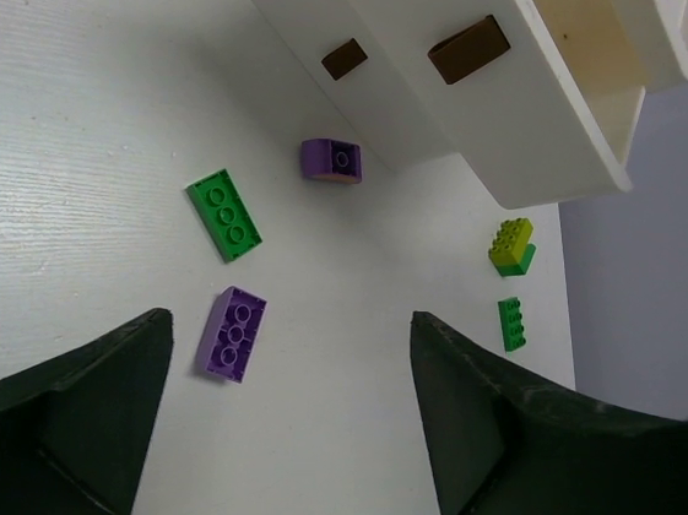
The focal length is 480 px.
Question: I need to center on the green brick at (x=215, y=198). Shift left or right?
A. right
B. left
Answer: B. left

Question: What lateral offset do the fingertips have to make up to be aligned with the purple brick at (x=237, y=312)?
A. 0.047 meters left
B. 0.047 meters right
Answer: A. 0.047 meters left

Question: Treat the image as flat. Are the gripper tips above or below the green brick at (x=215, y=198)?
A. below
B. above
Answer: A. below

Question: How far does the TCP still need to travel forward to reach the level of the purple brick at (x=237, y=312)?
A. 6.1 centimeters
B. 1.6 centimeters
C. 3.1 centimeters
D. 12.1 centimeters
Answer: D. 12.1 centimeters

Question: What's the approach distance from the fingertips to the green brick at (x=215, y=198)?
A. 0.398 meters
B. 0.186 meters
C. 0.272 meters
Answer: B. 0.186 meters

